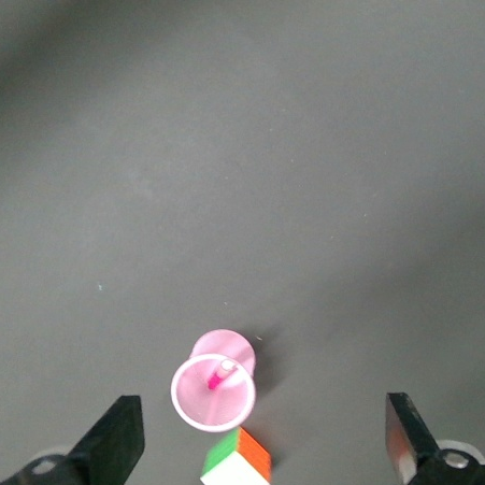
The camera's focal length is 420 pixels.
**Question:** Where is the pink cup located at 213,386 left-right relative to the gripper fingers, and how far, in cm?
**Answer:** left 8.8

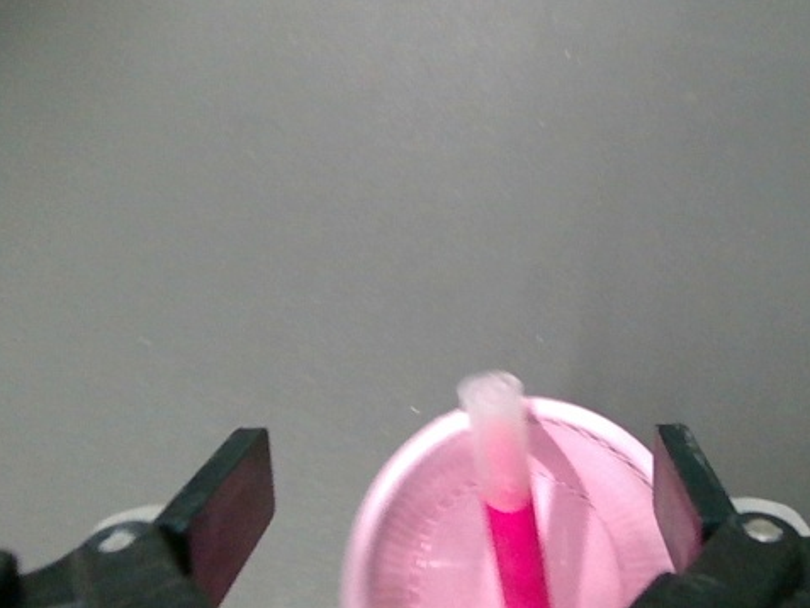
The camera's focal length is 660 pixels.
**Question:** Where is the pink marker located at 491,396 left-right relative to the gripper fingers, and how far, in cm?
**Answer:** right 0.6

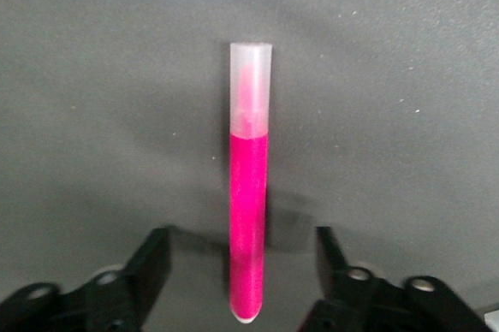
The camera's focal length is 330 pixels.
**Question:** Where is the pink marker located at 251,58 left-right relative to the gripper fingers, and how far, in cm?
**Answer:** right 0.5

